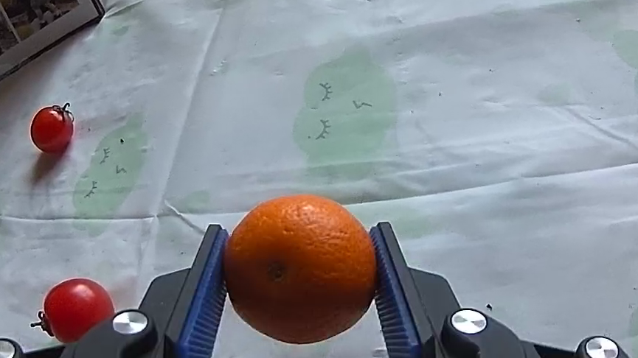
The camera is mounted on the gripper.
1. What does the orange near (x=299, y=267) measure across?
1.4 inches
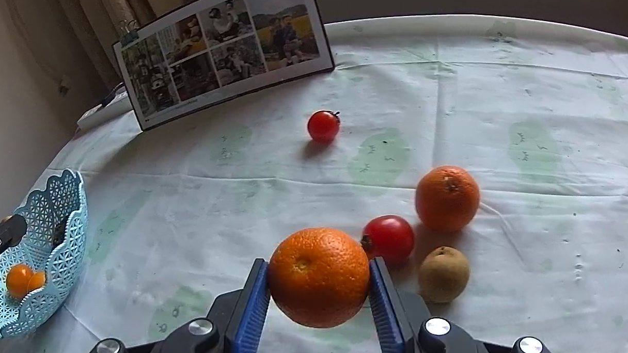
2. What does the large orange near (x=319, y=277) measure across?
1.4 inches
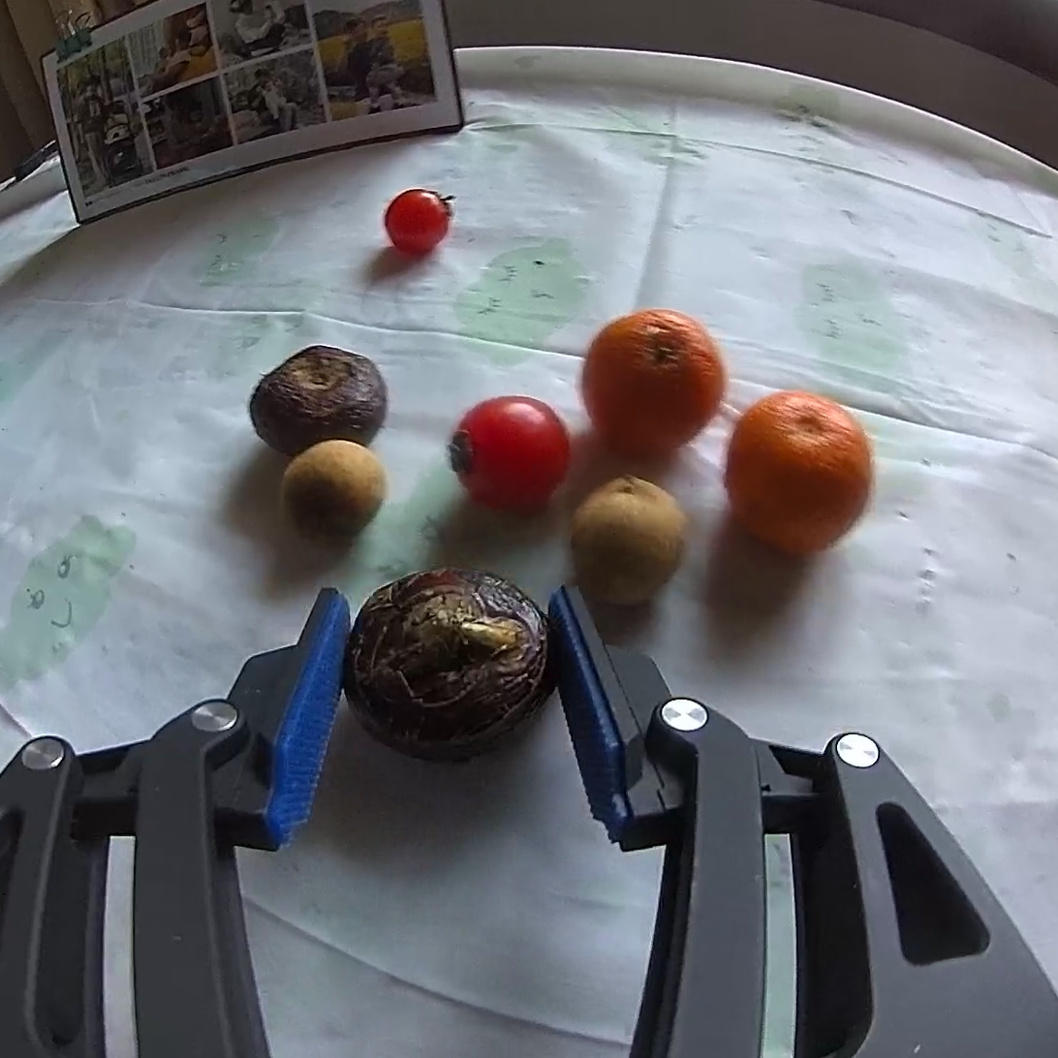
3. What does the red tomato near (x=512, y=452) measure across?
1.1 inches
